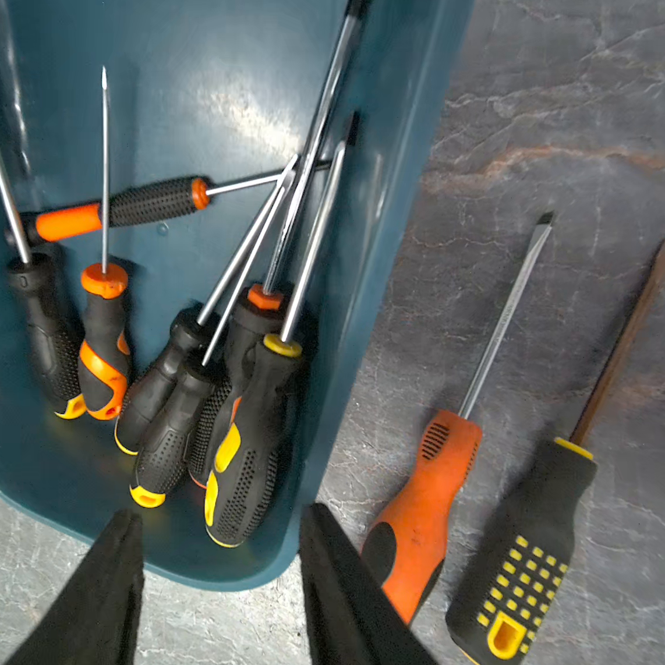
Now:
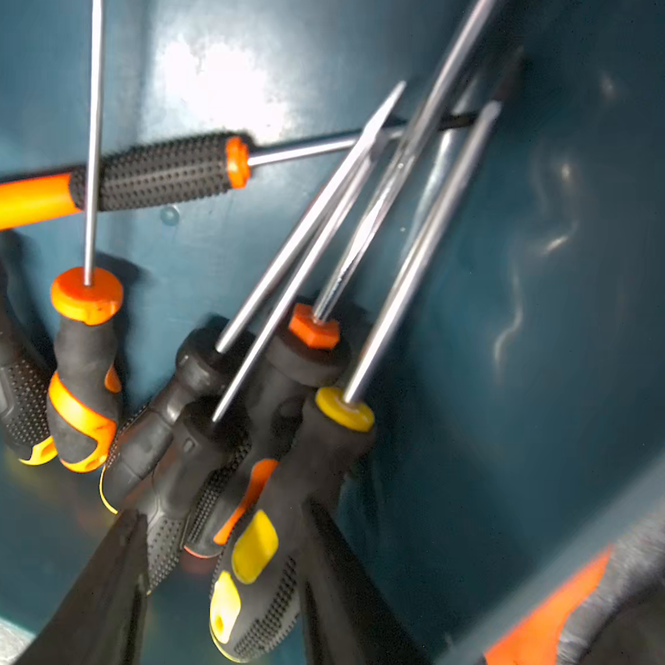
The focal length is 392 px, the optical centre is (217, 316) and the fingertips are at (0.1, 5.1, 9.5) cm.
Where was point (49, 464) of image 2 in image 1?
[79, 419]
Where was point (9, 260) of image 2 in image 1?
[57, 264]
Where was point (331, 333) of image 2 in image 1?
[275, 299]
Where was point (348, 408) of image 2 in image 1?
[284, 344]
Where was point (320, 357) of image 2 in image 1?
[268, 314]
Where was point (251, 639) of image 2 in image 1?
[227, 519]
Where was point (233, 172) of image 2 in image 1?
[196, 199]
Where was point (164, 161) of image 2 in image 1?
[150, 194]
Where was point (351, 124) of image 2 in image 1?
[275, 166]
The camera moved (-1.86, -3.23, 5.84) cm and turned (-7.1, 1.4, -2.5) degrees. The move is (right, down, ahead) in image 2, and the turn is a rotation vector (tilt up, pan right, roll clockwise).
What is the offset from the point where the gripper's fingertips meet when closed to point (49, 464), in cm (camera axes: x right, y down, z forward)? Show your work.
Same point in image 1: (79, 419)
Lens distortion: small
Corrected for the turn = (79, 419) rotated by (7.1, -1.4, 2.5) degrees = (68, 363)
Disparity in y = 363 − 464 = -101 px
Pixels from centre = 363 − 316 = 47 px
Depth = (focal length × move down − pixels from centre × move ahead) / disparity = (392 × (-3.23) − 47 × 5.84) / (-101) = (-1266.16 − 274.48) / (-101) = -1540.64 / (-101) = 15.3 cm
Right of the camera ≈ -6.6 cm
Down from the camera ≈ 5.4 cm
From the fingertips = (right, down, depth) − fingertips = (-6.6, 5.4, 15.3) − (0.1, 5.1, 9.5) = (-6.7, 0.3, 5.8) cm
Between the fingers? no
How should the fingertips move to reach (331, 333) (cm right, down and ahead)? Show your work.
Same point in image 1: (275, 299)
Lens distortion: small
Corrected for the turn = (275, 299) rotated by (7.1, -1.4, 2.5) degrees = (268, 252)
Disparity in y = 252 − 333 = -81 px
Pixels from centre = 252 − 316 = -64 px
Depth = (focal length × move down − pixels from centre × move ahead) / disparity = (392 × (-3.23) − (-64) × 5.84) / (-81) = (-1266.16 − (-373.76)) / (-81) = -892.4 / (-81) = 11.0 cm
Right of the camera = (x − centre x) × depth / focal length = (331 − 217) × 11.0 / 392 = 3.2 cm
Down from the camera = (y − centre y) × depth / focal length = (333 − 316) × 11.0 / 392 = 0.5 cm
From the fingertips = (right, down, depth) − fingertips = (3.2, 0.5, 11.0) − (0.1, 5.1, 9.5) = (3.1, -4.6, 1.5) cm
Between the fingers? no
